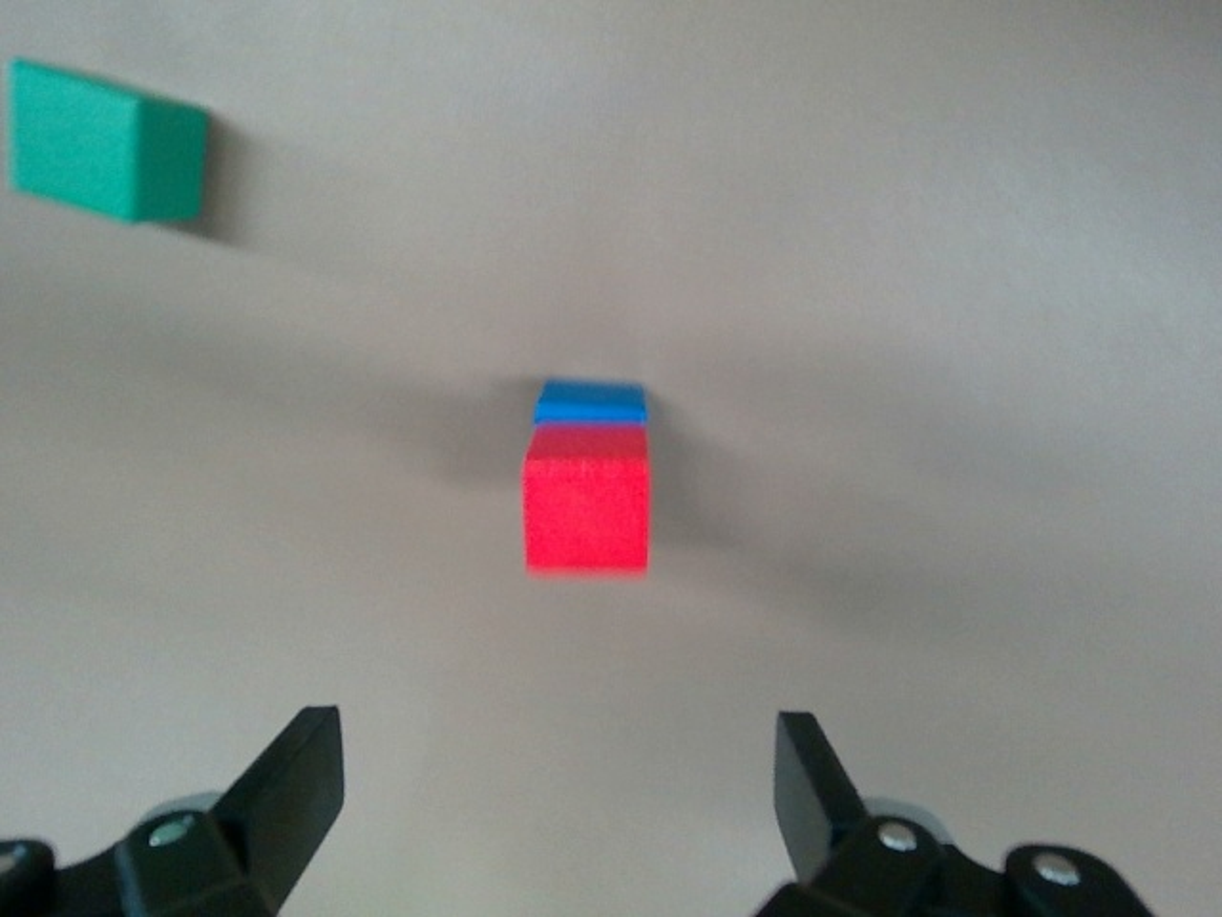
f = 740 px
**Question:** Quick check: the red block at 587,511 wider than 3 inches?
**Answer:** no

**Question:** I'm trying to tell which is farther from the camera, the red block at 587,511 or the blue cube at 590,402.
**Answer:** The blue cube is further.

